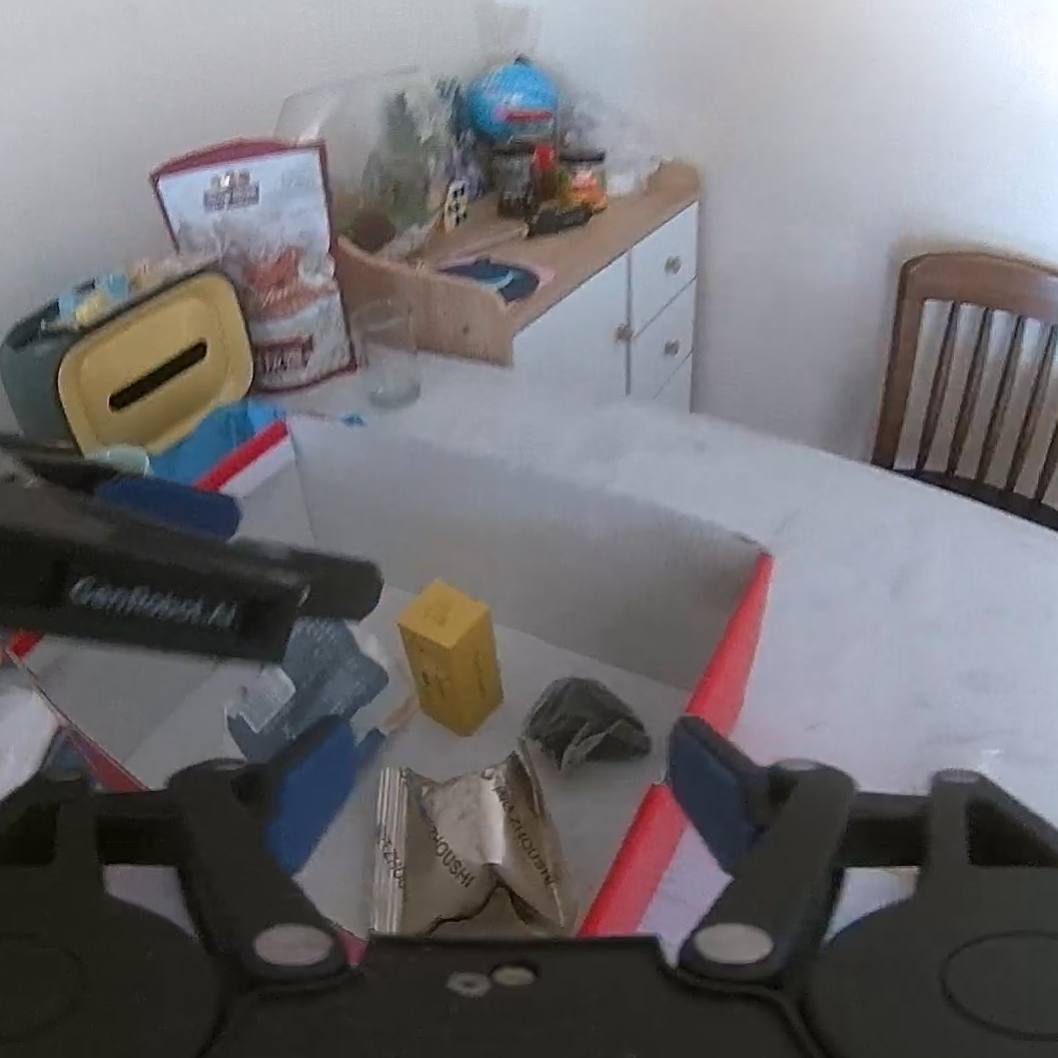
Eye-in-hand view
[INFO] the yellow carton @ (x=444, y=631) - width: 4 centimetres.
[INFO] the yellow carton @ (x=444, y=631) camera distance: 33 centimetres.
